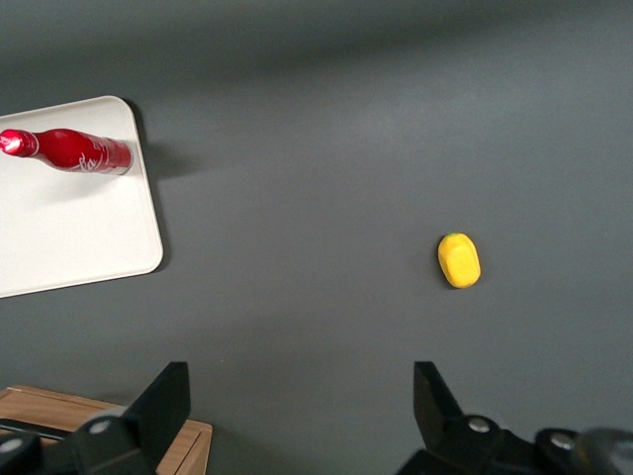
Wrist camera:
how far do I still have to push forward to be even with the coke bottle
307 millimetres
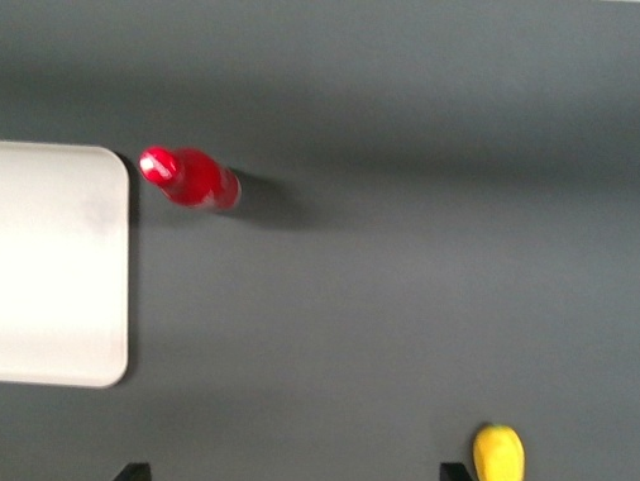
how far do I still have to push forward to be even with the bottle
255 millimetres
